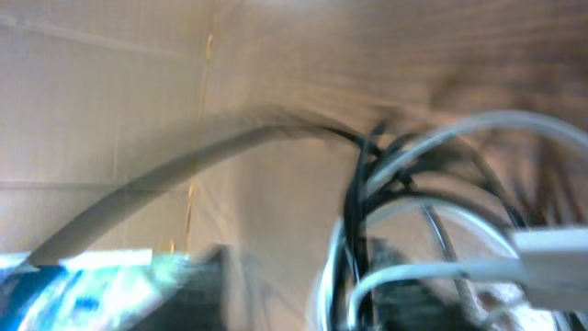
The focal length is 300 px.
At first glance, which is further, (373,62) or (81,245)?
(81,245)

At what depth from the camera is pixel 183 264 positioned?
0.974m

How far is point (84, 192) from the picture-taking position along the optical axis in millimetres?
810

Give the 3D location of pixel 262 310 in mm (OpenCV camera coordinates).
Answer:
(-39, 197, 401)

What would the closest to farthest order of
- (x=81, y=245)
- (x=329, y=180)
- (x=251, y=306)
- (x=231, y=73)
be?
1. (x=329, y=180)
2. (x=251, y=306)
3. (x=231, y=73)
4. (x=81, y=245)

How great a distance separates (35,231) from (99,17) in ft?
1.904

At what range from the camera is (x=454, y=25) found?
179 millimetres

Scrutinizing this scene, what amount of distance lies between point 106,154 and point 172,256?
0.373m

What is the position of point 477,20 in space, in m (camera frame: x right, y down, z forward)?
(0.105, -0.081, 0.167)

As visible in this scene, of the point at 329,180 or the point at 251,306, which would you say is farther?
the point at 251,306

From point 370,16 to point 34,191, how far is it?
91.4 centimetres

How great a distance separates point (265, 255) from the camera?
401 mm

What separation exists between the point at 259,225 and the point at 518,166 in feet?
1.102

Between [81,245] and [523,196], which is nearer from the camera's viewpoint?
[523,196]

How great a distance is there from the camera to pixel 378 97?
0.233 m

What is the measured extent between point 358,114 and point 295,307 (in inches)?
8.55

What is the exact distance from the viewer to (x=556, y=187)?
130mm

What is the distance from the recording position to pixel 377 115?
0.233 metres

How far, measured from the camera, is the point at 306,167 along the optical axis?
0.323 metres

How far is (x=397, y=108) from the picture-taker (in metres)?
0.215

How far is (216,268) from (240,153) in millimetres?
460

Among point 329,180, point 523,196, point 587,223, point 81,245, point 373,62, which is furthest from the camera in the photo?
point 81,245

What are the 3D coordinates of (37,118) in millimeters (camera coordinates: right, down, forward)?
(-634, -115, 736)
